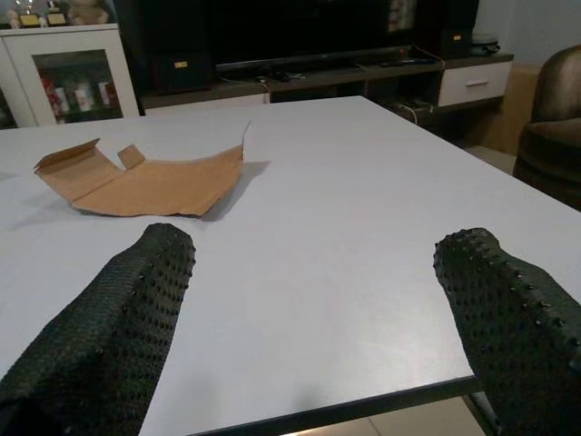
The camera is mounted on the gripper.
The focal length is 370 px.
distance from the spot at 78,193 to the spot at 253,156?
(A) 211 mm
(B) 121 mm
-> (A) 211 mm
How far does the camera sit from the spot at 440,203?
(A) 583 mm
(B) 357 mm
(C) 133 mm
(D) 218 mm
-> (B) 357 mm
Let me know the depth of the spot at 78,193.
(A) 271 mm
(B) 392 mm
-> (B) 392 mm
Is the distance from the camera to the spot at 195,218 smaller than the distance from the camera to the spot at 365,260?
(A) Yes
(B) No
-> (B) No
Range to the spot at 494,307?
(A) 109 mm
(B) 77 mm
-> (B) 77 mm
